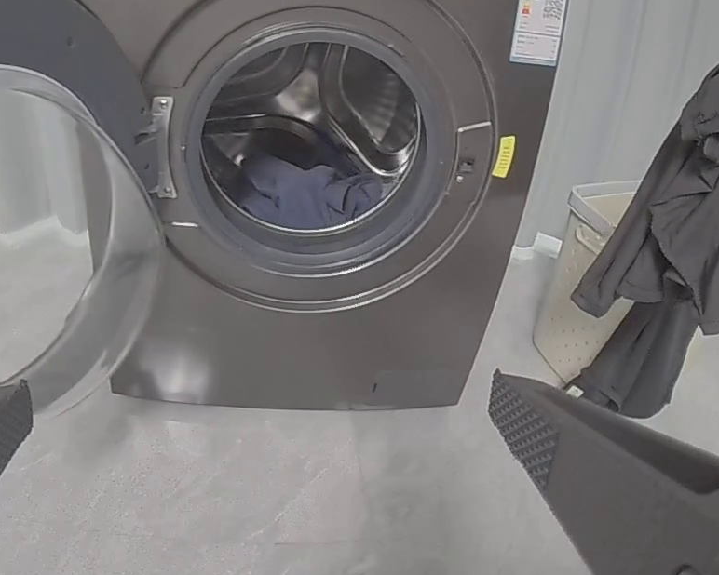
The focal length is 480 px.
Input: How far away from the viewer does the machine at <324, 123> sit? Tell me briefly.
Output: About 84.5 cm.
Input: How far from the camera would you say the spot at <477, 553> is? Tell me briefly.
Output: About 70.3 cm from the camera.
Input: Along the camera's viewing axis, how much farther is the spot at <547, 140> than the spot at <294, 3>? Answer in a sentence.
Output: That's about 77.8 cm.
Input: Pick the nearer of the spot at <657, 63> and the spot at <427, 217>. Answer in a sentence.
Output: The spot at <427, 217> is the nearer one.
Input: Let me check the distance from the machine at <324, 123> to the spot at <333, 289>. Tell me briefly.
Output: Roughly 33.1 cm.
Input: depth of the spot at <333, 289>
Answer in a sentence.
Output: It's roughly 70.5 cm from the lens.
